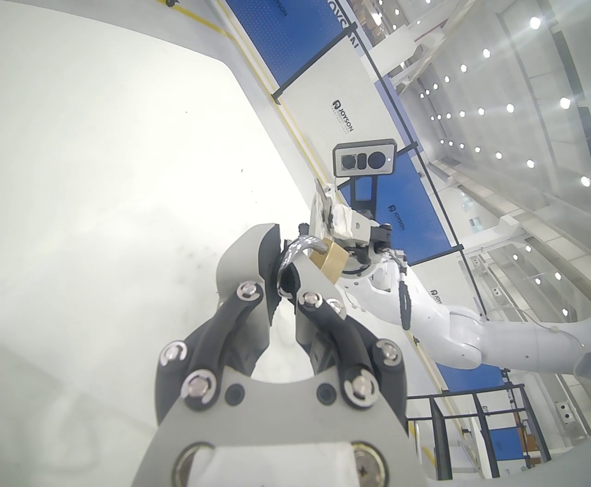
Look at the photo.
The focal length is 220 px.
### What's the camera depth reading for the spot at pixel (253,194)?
0.437 m

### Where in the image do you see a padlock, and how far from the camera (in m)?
(332,264), 0.152 m

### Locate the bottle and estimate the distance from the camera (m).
not visible

